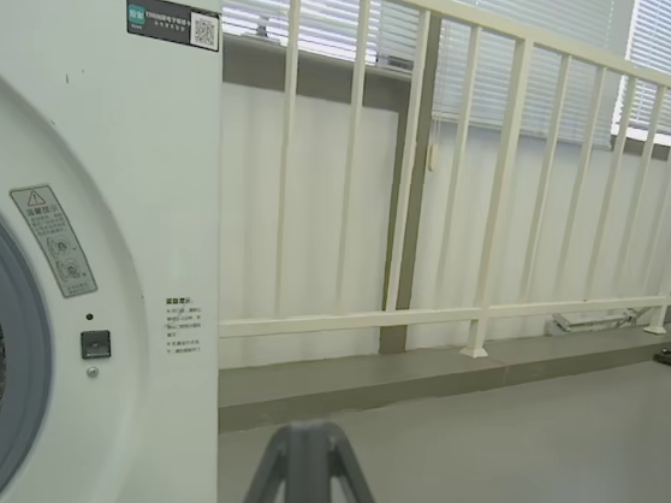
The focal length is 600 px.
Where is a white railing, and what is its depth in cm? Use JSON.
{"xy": [659, 211], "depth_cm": 223.9}
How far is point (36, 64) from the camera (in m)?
0.371
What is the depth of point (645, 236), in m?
2.289
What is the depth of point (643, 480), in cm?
129.8
